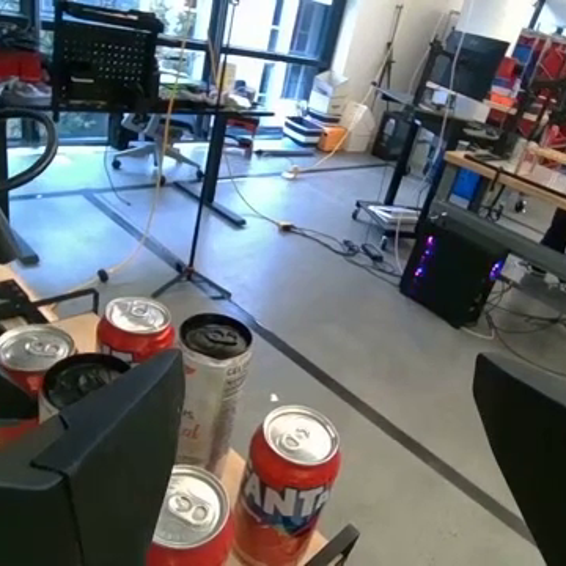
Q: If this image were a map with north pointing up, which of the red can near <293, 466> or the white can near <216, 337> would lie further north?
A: the white can
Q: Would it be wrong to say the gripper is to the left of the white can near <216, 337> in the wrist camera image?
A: yes
